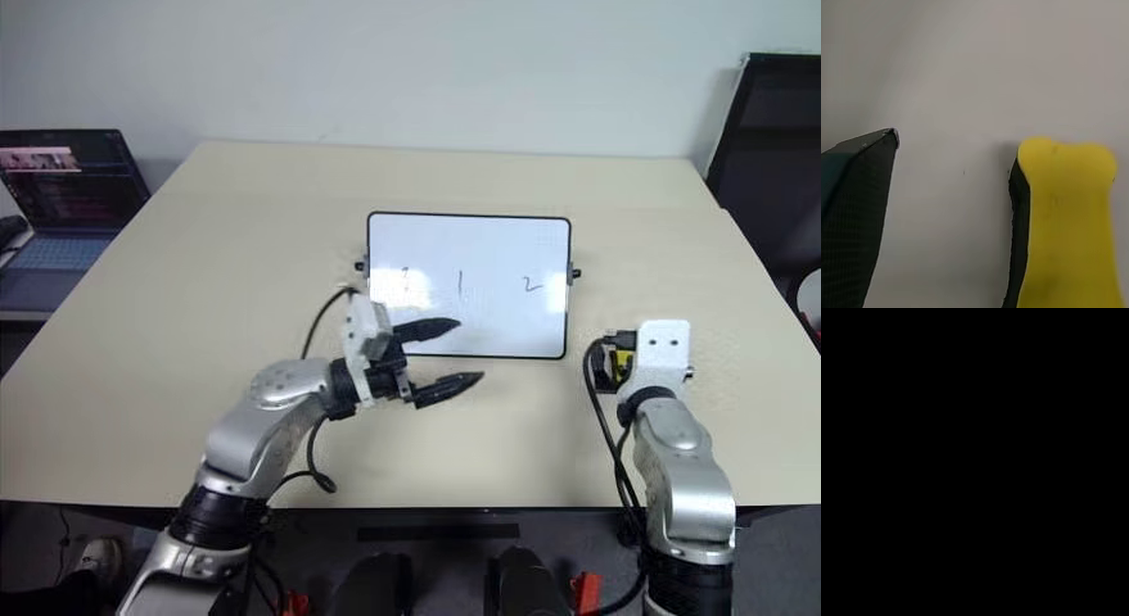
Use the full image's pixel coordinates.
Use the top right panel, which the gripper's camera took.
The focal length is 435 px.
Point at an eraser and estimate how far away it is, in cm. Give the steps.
Location: (1066, 248)
Endpoints: (1010, 247), (1115, 253)
Span in the image = √((1115 - 1010)² + (253 - 247)²) = 105 px
Physical span ≈ 3.8 cm
Depth = focal length · physical span / span in the image = 435 · 3.8 / 105 = 15.7 cm
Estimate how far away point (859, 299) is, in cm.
7.6
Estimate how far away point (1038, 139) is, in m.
0.172
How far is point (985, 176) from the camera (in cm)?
18.4
